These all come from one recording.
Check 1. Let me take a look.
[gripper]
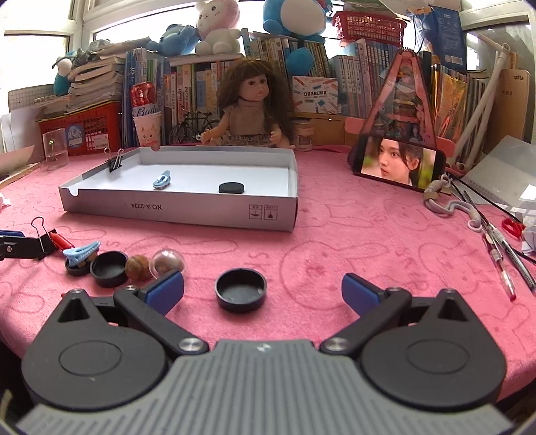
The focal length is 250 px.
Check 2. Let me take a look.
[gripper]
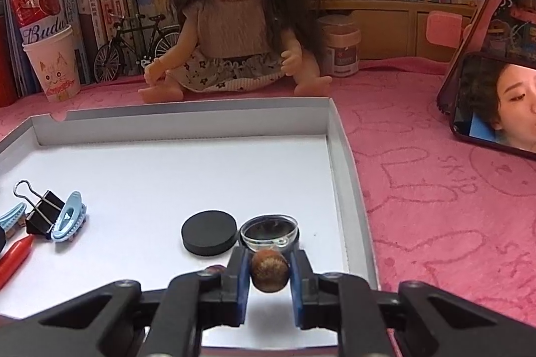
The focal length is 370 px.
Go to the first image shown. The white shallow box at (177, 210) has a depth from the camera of 9.5 inches.
